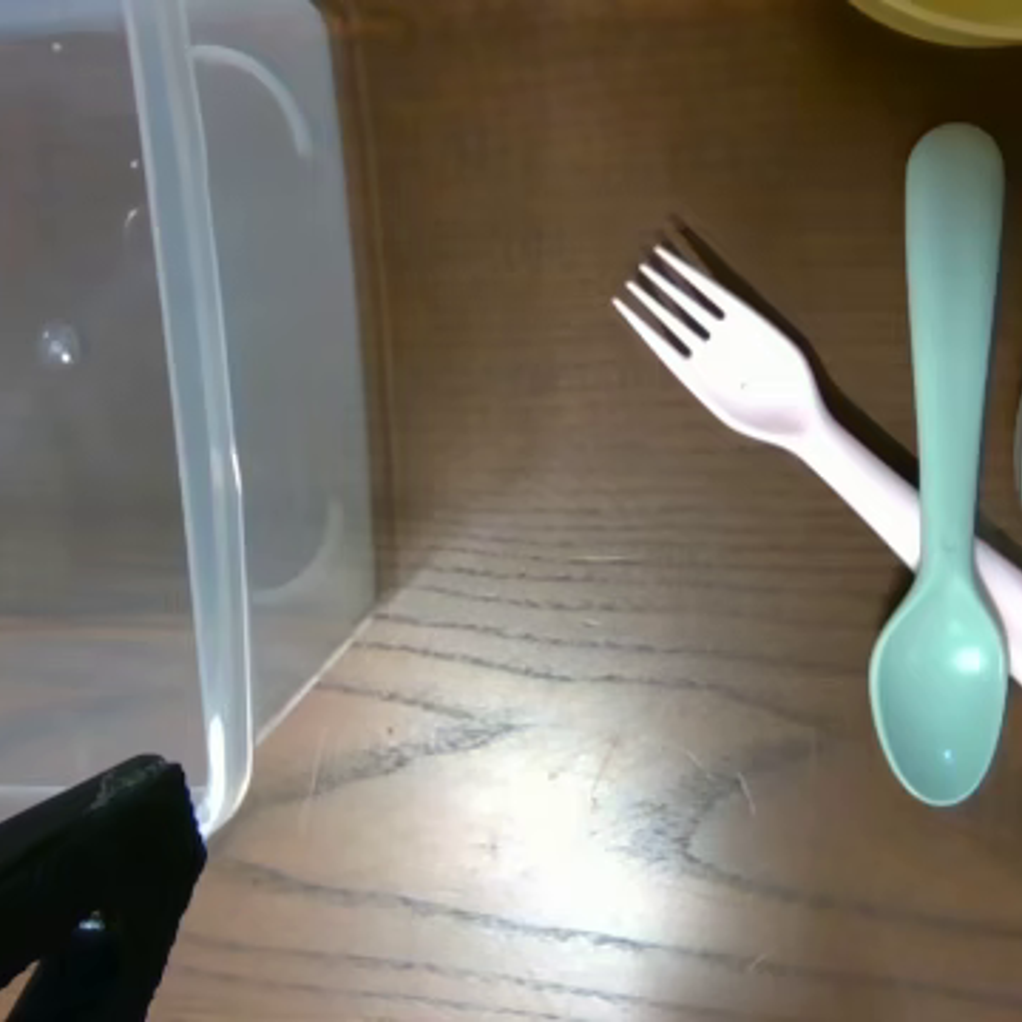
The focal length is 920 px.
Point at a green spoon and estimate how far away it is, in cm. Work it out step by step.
Pixel: (941, 651)
Edge pixels: (939, 129), (939, 804)
Size in pixels = 804 - 129 = 675 px
Real size ≈ 16.7 cm
Distance from the camera = focal length × real size / size in pixels = 920 × 16.7 / 675 = 22.8 cm
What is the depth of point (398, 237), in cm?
23.7
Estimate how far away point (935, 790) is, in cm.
23.7
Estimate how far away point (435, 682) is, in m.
0.259
